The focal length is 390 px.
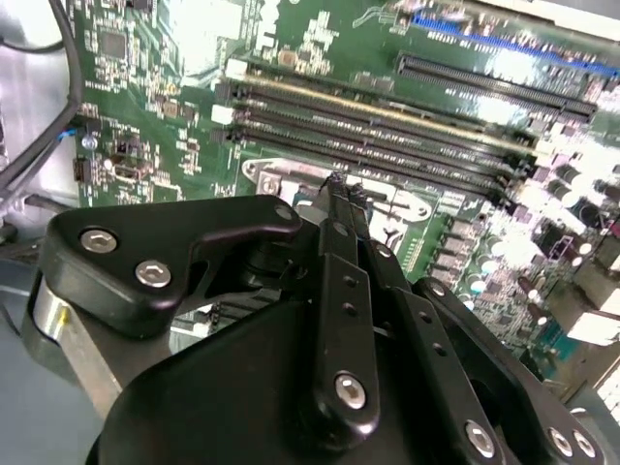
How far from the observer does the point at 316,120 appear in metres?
0.19

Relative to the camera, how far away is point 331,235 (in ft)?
0.37

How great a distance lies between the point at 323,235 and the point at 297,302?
0.093ft

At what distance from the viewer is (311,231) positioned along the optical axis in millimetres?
120

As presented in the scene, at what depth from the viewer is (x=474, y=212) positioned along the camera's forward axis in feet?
0.67

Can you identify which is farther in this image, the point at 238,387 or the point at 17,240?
the point at 17,240

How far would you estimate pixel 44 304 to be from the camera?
74 millimetres

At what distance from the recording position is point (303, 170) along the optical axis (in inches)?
7.86

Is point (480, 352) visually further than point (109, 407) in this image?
Yes

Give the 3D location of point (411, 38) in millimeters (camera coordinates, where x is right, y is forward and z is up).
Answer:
(45, 168, 85)

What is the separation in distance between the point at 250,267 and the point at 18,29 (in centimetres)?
19.1

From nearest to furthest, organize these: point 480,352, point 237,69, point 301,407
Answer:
point 301,407 < point 480,352 < point 237,69

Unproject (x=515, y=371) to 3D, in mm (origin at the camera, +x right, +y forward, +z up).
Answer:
(51, 93, -34)

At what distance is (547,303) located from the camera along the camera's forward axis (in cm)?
22.3

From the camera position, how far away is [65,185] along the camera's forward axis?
0.770ft

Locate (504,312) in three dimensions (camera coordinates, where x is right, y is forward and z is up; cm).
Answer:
(12.0, 23.4, -5.0)

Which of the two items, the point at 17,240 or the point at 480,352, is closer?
the point at 480,352

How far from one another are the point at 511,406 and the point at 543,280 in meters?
0.16

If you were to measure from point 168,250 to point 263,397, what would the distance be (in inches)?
1.38

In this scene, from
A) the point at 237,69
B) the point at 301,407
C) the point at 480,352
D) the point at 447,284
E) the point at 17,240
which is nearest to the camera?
the point at 301,407

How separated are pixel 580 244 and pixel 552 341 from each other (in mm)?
73

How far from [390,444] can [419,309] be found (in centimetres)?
3.6

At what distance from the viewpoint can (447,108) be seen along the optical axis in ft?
0.59
